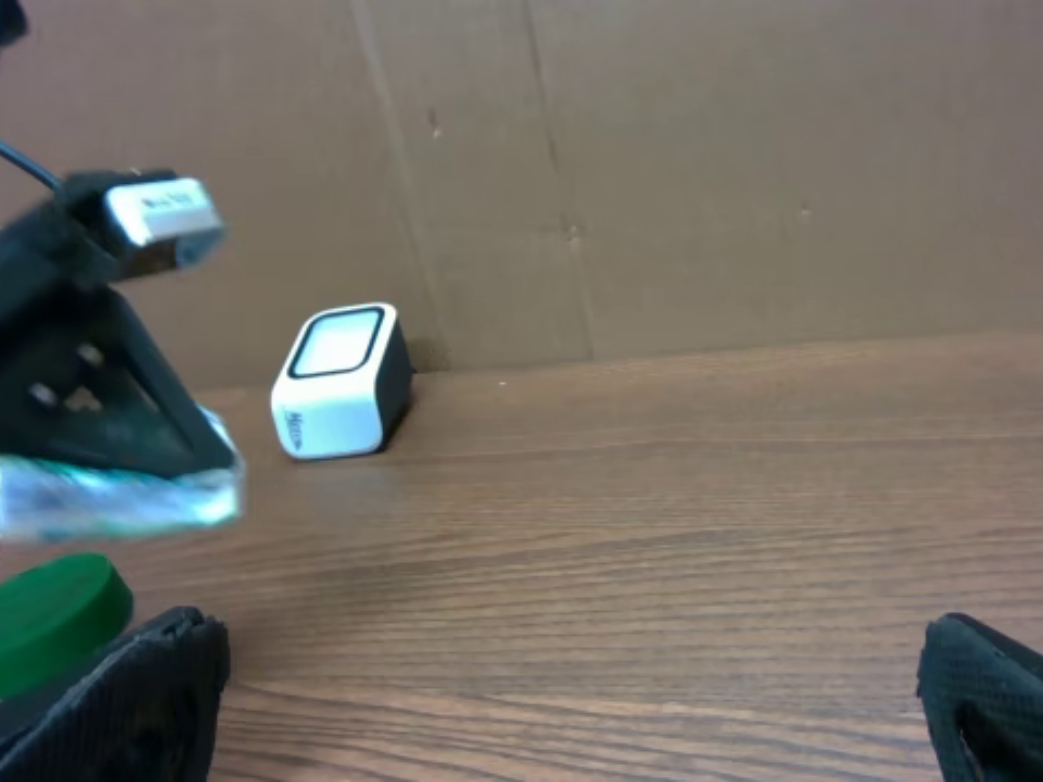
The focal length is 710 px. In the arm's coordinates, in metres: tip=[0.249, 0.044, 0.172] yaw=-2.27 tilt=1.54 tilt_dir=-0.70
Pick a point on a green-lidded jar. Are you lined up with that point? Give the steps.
Green-lidded jar: pixel (35, 626)
Spot straight below the gripper: below the picture
Gap right in the picture ≈ -0.255 m
Gap up in the picture ≈ 0.149 m
Picture right, in the arm's axes = (cos(yaw), sin(yaw)) = (cos(-2.27), sin(-2.27)) = (-0.644, -0.765)
Picture up, in the arm's axes = (-sin(yaw), cos(yaw)) = (0.765, -0.644)
Move = gap right · picture right + gap up · picture up = -0.255 · (-0.644, -0.765) + 0.149 · (0.765, -0.644) = (0.278, 0.099) m
New position = tip + move = (0.249, 0.044) + (0.278, 0.099) = (0.527, 0.143) m
Length of the move = √(0.278² + 0.099²) = 0.295 m
Lined up (within 0.02 m)? 0.295 ≥ 0.02, so no
